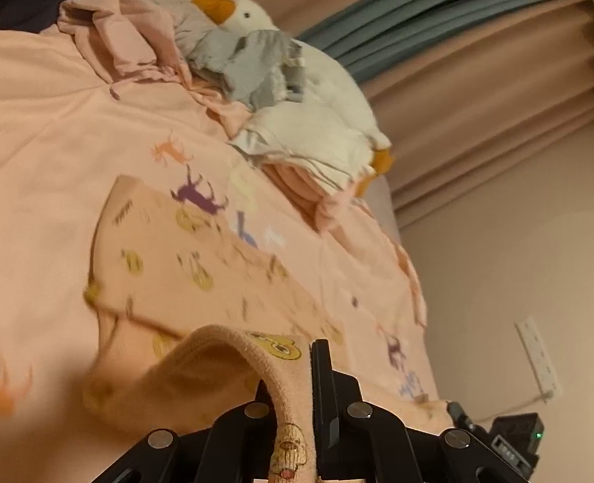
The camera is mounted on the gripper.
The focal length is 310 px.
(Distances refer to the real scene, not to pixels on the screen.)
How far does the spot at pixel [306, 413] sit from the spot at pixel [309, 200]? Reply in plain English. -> ~0.606 metres
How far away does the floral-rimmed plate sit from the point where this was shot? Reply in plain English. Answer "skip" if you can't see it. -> skip
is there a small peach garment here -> yes
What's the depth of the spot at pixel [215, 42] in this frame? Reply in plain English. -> 0.508 metres from the camera.
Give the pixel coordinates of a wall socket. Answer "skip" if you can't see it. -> [539, 356]
